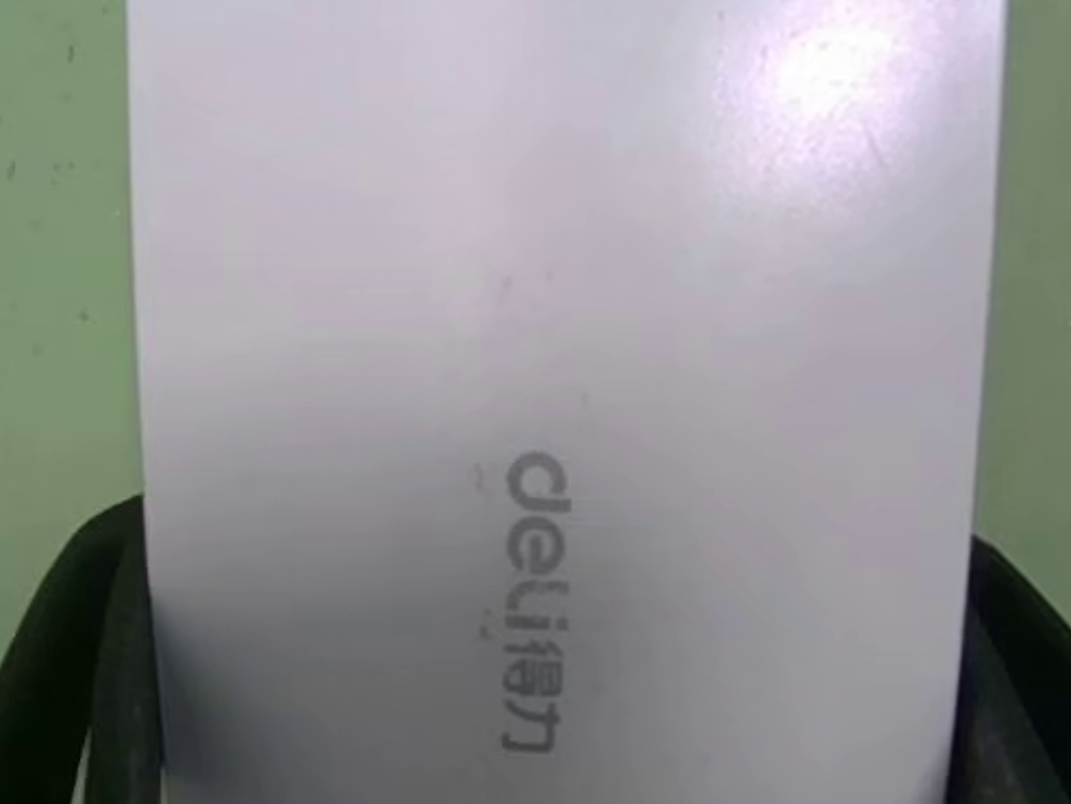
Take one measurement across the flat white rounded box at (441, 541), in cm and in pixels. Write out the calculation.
Physical size ≈ 5.8 cm
Endpoints: (148, 541), (967, 541)
Size in pixels = 967 − 148 = 819 px
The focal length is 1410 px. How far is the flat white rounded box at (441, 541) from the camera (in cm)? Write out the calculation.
Depth = focal length × physical size ÷ size in pixels = 1410 × 5.8 ÷ 819 = 10.0 cm
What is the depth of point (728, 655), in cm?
9.8
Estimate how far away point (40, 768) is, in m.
0.089
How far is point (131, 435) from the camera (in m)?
0.135
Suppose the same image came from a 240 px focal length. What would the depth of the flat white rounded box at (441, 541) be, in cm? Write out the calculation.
Depth = focal length × physical size ÷ size in pixels = 240 × 5.8 ÷ 819 = 1.7 cm
